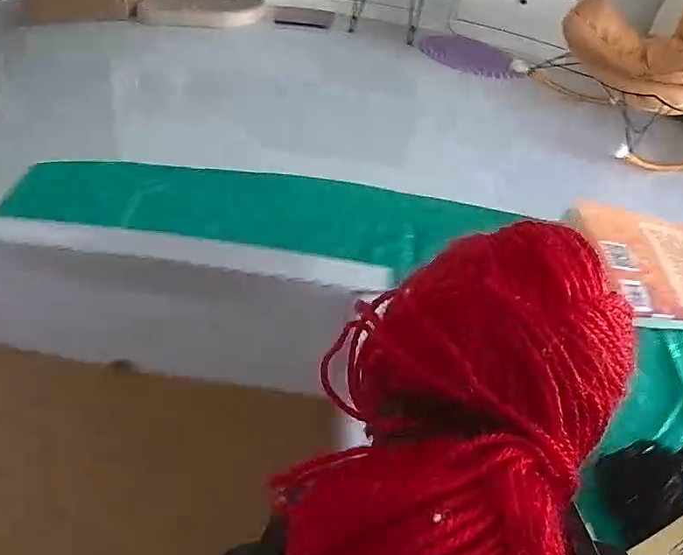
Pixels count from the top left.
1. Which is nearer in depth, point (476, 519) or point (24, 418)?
point (476, 519)
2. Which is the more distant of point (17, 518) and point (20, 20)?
point (20, 20)
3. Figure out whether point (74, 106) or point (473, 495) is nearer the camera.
point (473, 495)
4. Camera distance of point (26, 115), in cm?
164.5
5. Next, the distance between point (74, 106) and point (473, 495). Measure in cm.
199.6
